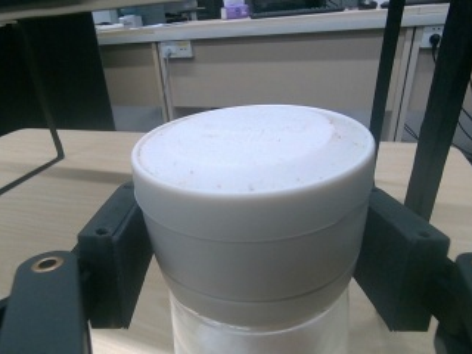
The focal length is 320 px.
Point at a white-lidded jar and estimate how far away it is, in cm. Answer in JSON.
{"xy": [254, 221], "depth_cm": 6.1}
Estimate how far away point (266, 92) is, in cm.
156.5
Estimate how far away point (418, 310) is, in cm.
7.3
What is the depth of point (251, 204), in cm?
6.0
